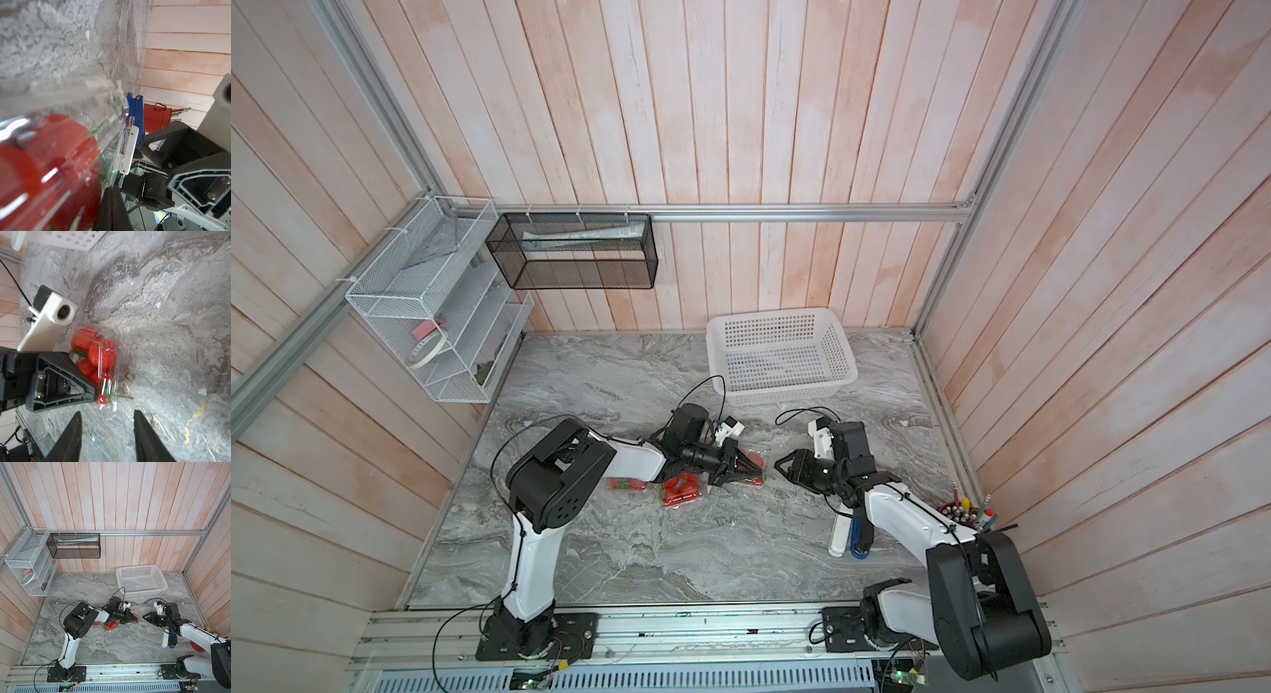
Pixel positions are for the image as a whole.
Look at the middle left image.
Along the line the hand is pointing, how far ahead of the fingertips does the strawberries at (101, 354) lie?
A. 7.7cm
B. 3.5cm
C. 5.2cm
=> A. 7.7cm
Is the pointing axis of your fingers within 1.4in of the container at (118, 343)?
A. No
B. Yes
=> B. Yes
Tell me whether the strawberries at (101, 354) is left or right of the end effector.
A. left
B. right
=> A. left
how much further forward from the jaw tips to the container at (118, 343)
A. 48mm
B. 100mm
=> B. 100mm
